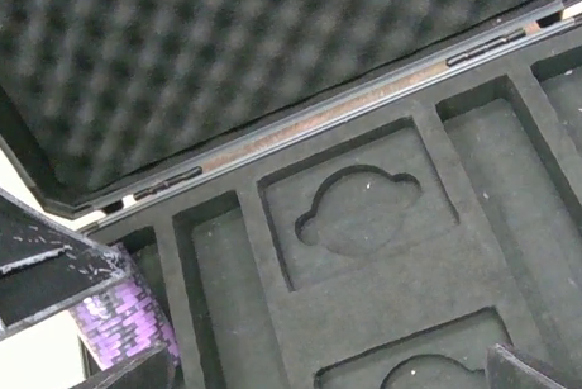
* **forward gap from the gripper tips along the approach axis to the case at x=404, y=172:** 0.150 m
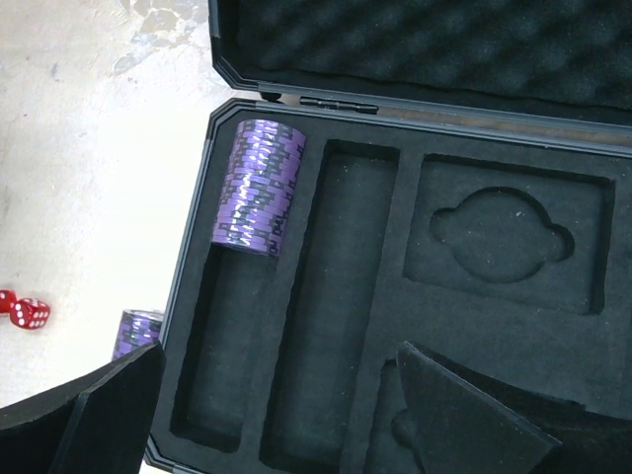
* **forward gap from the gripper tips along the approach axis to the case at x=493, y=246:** 0.083 m
